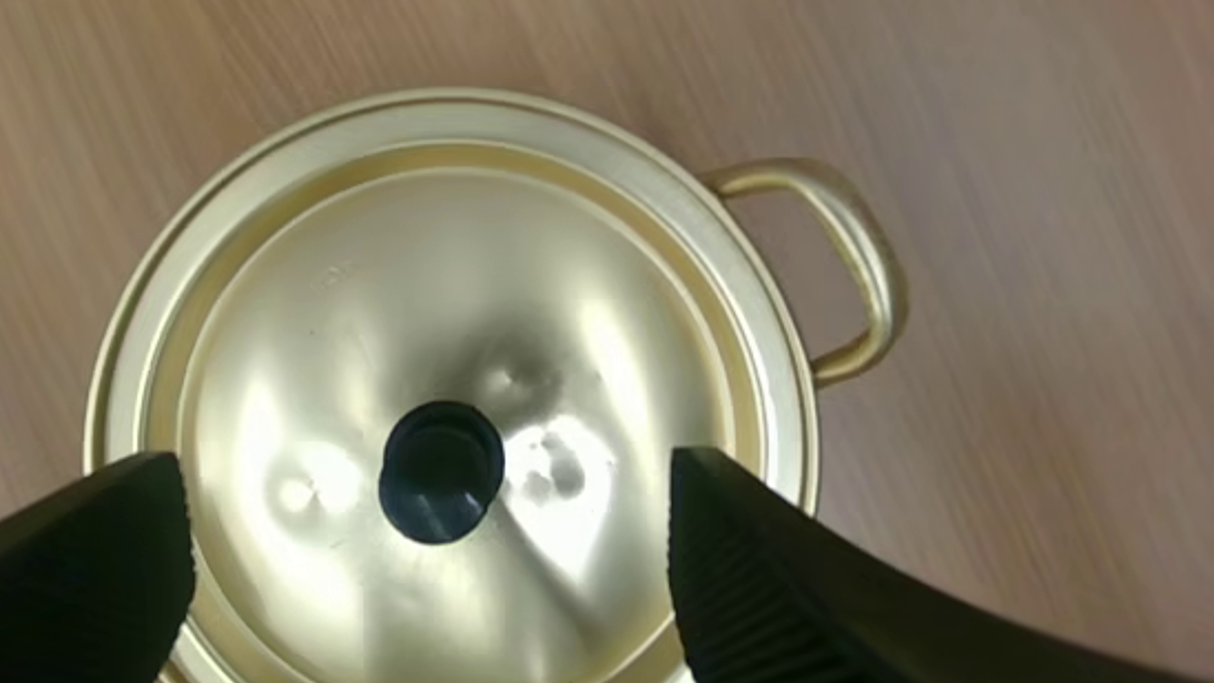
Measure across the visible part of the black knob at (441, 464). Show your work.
Actual span ~ 3.0 cm
Edge pixels: (441, 402), (441, 544)
Apparent span = 544 - 402 = 142 px
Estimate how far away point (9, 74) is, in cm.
26.8
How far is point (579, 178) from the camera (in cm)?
19.9
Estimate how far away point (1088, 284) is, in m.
0.270
